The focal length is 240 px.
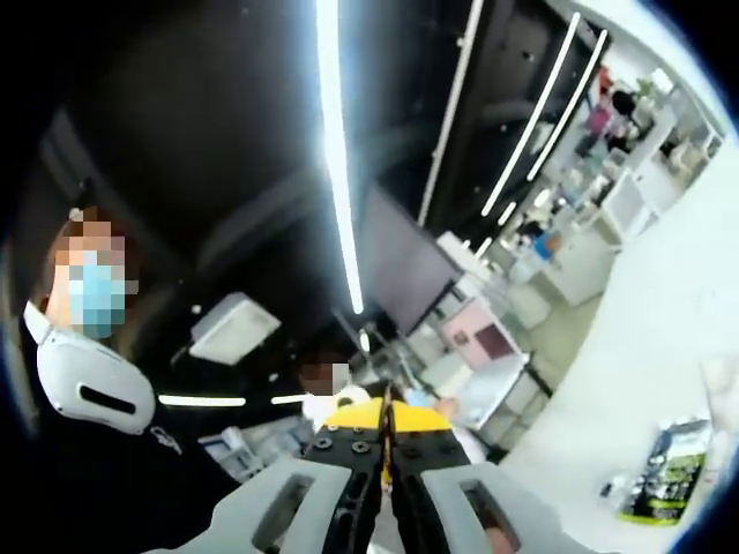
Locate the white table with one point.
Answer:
(647, 346)

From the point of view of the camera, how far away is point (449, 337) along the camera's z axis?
0.929 meters

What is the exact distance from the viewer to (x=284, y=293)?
319.5 centimetres

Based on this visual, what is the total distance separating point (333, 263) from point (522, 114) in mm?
4324

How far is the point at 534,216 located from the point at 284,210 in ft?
14.822

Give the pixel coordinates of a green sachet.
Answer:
[671,468]

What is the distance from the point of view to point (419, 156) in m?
2.916

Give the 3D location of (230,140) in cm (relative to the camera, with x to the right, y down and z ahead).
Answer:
(-122.6, -118.5, 139.1)

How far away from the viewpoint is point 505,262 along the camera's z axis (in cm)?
467.0

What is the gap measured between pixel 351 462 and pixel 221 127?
215.6cm

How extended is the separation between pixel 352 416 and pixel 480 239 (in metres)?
5.866

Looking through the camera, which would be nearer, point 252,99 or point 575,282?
point 252,99

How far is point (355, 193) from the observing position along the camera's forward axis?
9.070 ft

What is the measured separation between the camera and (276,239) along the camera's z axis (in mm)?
2479

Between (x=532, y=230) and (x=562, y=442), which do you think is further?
(x=532, y=230)

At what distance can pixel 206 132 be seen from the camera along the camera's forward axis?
3.918 ft

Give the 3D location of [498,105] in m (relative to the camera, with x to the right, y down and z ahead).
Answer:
(1.719, -2.786, 2.644)

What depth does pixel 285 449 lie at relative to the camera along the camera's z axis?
4485 millimetres

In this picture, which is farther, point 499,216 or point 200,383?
point 499,216
